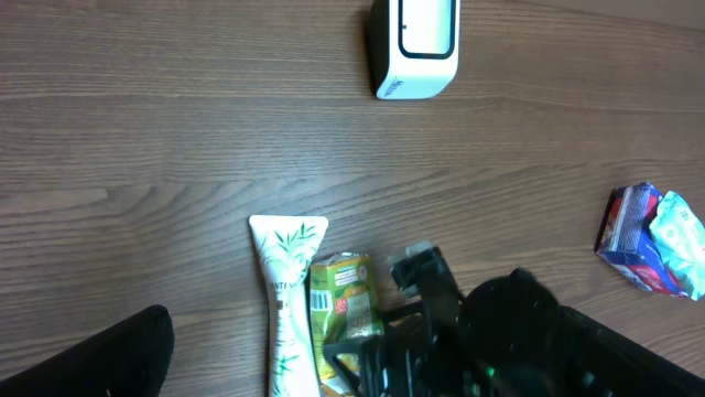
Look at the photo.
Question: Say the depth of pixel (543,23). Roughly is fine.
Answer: 0.56 metres or so.

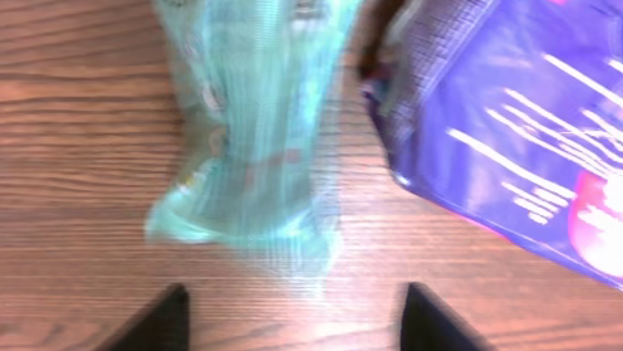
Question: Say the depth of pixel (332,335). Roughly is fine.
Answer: 0.26 metres or so.

